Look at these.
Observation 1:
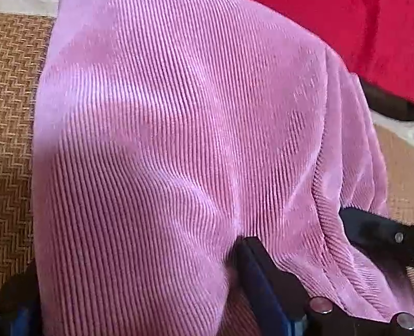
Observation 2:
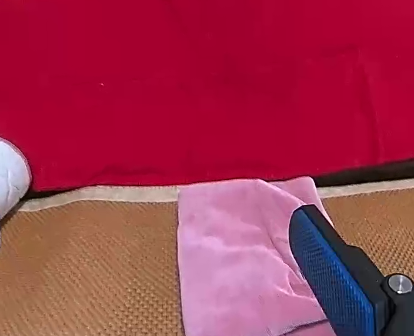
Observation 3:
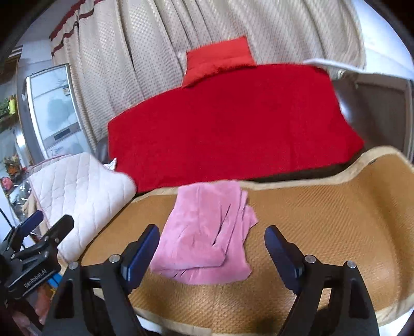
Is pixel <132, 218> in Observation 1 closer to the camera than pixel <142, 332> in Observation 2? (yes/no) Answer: yes
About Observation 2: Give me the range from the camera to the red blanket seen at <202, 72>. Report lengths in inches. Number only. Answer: 30.7
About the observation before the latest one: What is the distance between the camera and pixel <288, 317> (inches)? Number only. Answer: 13.9
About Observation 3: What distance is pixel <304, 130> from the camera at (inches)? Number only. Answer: 21.1
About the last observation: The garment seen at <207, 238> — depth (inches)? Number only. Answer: 12.5
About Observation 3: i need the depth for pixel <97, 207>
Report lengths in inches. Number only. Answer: 22.2
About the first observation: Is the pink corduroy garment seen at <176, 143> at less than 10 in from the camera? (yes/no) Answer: yes
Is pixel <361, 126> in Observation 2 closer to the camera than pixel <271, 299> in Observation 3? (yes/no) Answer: no
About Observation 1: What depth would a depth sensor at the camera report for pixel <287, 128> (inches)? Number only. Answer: 6.0
